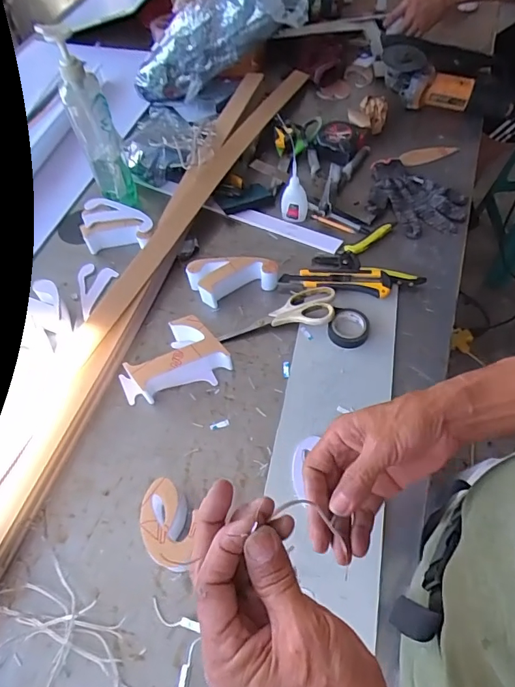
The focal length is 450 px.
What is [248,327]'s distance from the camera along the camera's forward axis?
67.0 centimetres

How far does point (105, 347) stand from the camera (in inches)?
25.19

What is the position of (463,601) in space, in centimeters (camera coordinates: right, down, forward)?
(13.4, 16.8, 29.4)

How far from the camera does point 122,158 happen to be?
0.81 metres

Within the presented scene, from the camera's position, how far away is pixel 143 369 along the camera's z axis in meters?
0.60

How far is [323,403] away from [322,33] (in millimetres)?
943

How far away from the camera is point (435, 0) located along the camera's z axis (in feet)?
3.27

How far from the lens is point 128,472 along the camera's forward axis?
57.3 centimetres

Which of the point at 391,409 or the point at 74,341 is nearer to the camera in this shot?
the point at 391,409

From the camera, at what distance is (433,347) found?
25.29 inches

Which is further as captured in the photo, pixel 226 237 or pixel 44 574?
pixel 226 237

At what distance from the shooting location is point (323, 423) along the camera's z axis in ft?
1.91

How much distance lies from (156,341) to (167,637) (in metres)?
0.38

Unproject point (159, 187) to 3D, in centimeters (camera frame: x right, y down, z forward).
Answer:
(-18.5, -29.4, 85.1)

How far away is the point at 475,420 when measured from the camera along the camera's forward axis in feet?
1.18

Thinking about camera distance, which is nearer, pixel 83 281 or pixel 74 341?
pixel 74 341

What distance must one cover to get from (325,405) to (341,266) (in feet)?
0.80

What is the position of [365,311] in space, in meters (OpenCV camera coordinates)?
(0.160, -0.047, 0.671)

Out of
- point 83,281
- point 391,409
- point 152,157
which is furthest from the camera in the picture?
point 152,157

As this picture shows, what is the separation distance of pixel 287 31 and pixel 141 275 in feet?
2.42

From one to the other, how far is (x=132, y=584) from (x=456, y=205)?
0.76 meters

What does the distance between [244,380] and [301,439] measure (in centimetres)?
11.6

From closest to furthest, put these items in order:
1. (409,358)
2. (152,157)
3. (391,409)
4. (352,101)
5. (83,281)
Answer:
(391,409) < (409,358) < (83,281) < (152,157) < (352,101)
